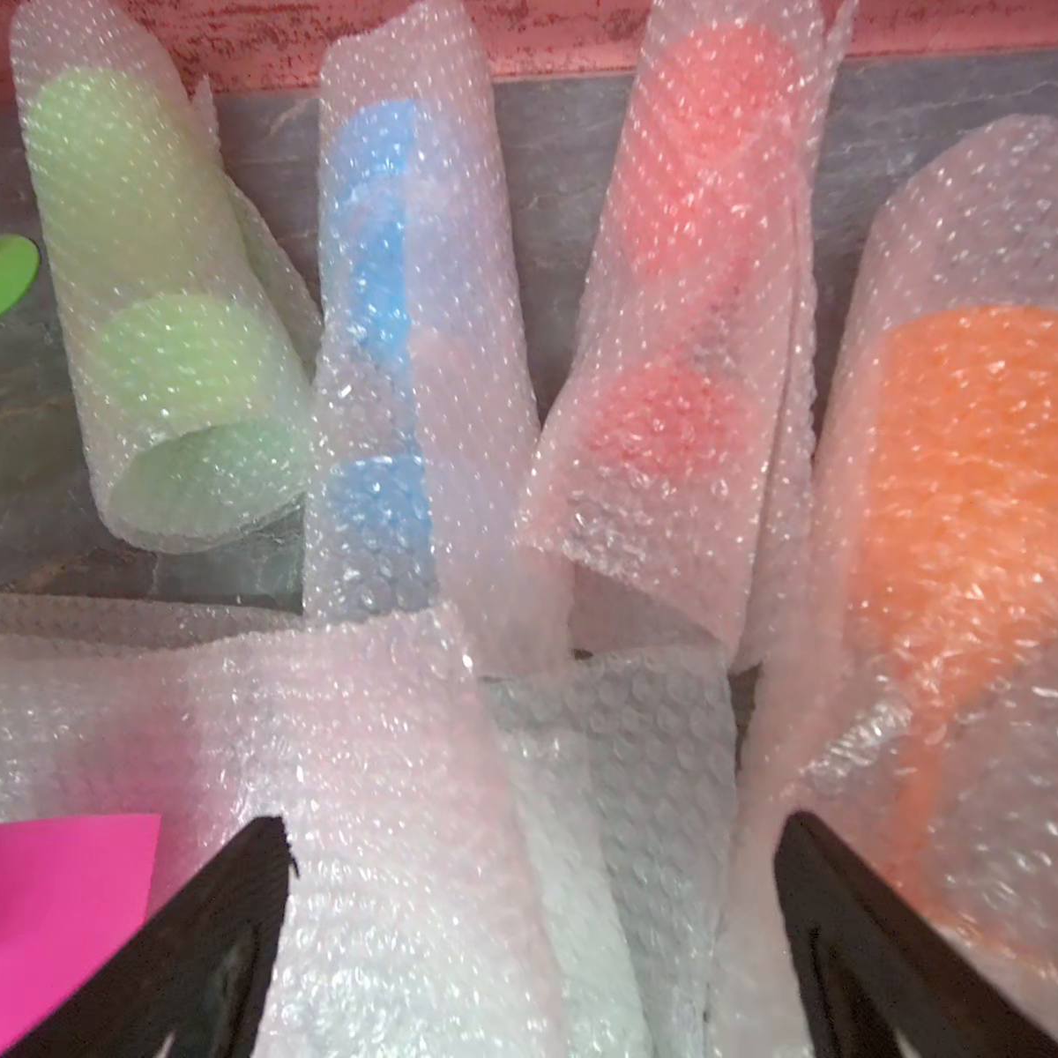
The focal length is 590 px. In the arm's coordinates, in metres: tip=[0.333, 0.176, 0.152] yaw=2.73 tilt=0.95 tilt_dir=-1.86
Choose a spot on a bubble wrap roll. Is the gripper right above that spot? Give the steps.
Bubble wrap roll: pixel (659, 501)
Going straight down, the gripper lands at: (568, 855)
Error right in the picture ≈ 0.030 m
Error up in the picture ≈ 0.085 m
Picture right, in the arm's axes = (cos(yaw), sin(yaw)) = (cos(2.73), sin(2.73)) = (-0.916, 0.400)
Picture up, in the arm's axes = (-sin(yaw), cos(yaw)) = (-0.400, -0.916)
Move = error right × picture right + error up × picture up = 0.030 × (-0.916, 0.400) + 0.085 × (-0.400, -0.916) = (-0.061, -0.066) m
Goal = tip + move = (0.333, 0.176) + (-0.061, -0.066) = (0.272, 0.110) m
Distance to move = √((-0.061)² + (-0.066)²) = 0.090 m
Lined up (within 0.02 m)? 0.090 ≥ 0.02, so no
